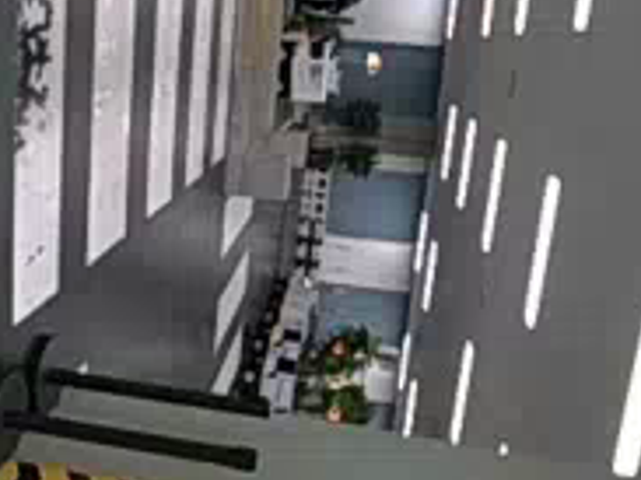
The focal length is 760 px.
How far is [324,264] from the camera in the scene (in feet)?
47.488

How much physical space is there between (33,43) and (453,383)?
8.085 m

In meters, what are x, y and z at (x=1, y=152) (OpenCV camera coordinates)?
(-1.002, -0.275, 2.255)

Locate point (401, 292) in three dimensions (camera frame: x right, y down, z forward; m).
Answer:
(1.369, 0.940, 14.353)

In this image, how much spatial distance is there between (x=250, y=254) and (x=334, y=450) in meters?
6.263

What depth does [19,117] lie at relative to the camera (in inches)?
92.10

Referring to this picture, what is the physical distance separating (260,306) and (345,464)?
834.9 cm

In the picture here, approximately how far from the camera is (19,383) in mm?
2509

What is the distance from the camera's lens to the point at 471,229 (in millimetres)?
9805

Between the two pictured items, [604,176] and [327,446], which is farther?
[604,176]

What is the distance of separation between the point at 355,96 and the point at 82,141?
444.16 inches

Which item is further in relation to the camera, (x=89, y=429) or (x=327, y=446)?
(x=327, y=446)

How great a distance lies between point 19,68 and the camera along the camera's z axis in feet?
7.528

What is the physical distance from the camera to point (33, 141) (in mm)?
2489

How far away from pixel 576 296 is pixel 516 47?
12.411ft

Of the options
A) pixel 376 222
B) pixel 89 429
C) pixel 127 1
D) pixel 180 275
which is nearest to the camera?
pixel 89 429

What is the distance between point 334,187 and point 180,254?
9232 mm

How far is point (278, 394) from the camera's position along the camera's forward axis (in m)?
9.767

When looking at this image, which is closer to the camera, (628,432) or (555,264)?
(628,432)

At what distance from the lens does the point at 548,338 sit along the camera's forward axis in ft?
20.283

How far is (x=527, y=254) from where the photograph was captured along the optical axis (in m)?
7.115

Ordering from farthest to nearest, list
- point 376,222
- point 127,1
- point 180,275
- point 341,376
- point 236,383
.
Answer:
point 376,222 > point 341,376 > point 236,383 > point 180,275 > point 127,1

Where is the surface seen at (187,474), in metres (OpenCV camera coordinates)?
(-0.467, 0.816, 2.632)
